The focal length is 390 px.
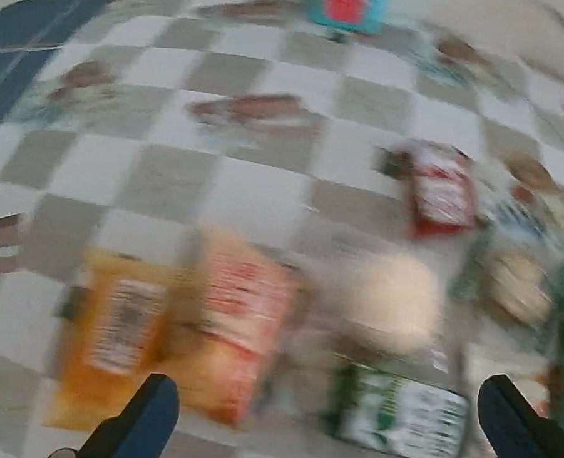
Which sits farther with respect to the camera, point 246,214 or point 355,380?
point 246,214

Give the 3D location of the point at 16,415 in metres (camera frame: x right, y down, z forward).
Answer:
(-0.176, 0.111, 0.183)

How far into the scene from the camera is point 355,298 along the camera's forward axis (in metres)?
0.19

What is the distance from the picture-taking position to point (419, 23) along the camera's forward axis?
390mm

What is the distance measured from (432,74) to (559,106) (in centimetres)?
16.5

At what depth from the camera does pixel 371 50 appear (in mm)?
353

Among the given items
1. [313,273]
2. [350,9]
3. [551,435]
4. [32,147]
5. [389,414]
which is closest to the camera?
[551,435]

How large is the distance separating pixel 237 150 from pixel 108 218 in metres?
0.10

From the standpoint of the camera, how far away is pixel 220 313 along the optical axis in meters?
0.18

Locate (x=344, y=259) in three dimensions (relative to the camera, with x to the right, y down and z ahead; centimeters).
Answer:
(3.2, 1.6, 19.7)

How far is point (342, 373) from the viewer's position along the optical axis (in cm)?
20.6

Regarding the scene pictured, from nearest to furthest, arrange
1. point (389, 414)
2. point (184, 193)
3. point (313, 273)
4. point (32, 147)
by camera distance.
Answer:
point (389, 414), point (313, 273), point (184, 193), point (32, 147)

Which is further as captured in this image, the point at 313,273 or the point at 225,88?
the point at 225,88

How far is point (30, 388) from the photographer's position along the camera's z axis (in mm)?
192

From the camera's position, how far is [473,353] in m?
0.20

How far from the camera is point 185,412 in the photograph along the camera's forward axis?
7.60 inches

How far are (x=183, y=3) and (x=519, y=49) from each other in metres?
0.41

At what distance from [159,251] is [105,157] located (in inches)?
3.97

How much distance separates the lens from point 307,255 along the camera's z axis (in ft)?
0.79

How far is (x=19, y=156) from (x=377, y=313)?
12.57 inches

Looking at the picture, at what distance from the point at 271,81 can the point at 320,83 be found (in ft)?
0.14

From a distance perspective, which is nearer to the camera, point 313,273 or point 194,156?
point 313,273

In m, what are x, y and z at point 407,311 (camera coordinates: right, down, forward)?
(0.064, 0.042, 0.187)
